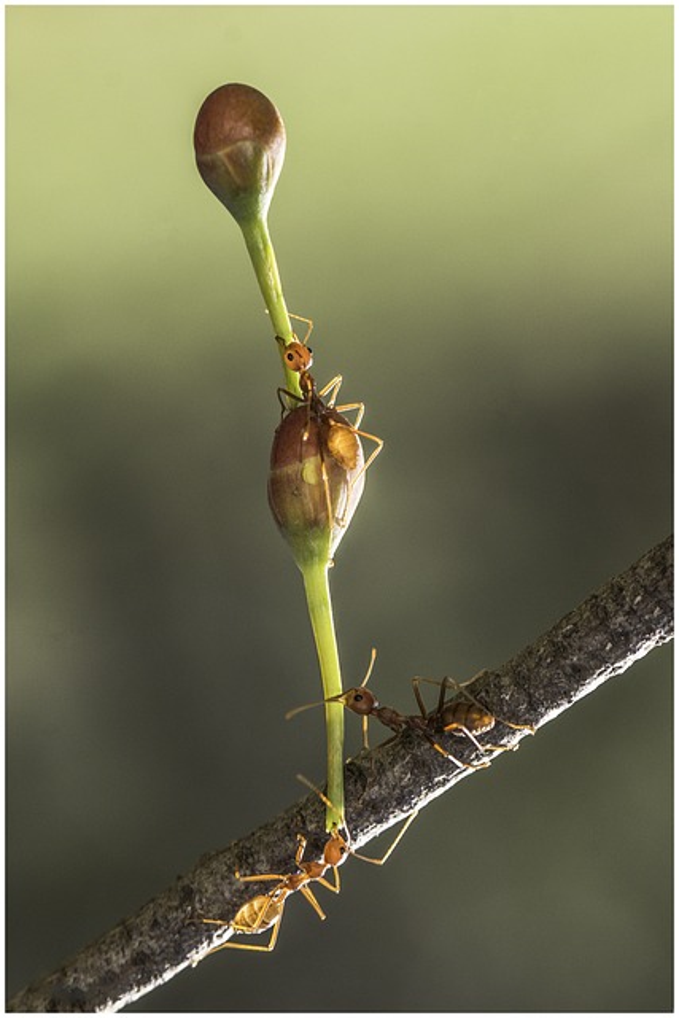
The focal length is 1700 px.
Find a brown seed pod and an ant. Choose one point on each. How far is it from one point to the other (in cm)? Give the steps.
Brown seed pod: pixel (315, 479), depth ≈ 8.7 cm
Ant: pixel (423, 721), depth ≈ 9.2 cm
Difference in the image plane ≈ 1.4 cm
Depth difference = 9.2 - 8.7 = 0.5 cm
Total distance = √(difference in the image plane² + depth difference²) = √(1.4² + 0.5²) = 1.5 cm
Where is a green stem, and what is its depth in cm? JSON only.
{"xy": [328, 683], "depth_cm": 8.8}
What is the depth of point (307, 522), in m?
0.088
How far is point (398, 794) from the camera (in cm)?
9.1
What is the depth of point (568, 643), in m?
0.089
